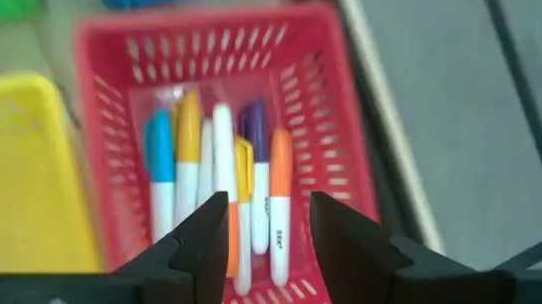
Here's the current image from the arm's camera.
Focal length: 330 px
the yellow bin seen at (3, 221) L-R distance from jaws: 12.6 cm to the left
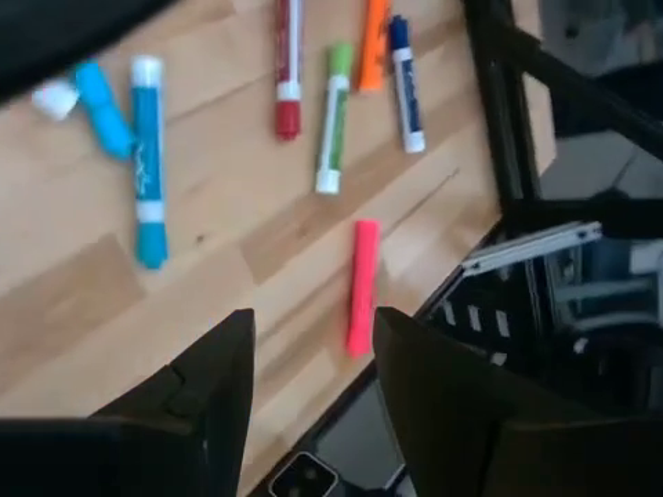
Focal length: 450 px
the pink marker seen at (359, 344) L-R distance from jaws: 6.2 cm to the right
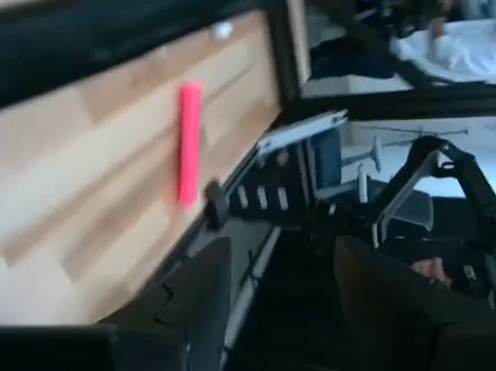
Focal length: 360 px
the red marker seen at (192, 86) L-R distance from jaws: 7.2 cm to the left
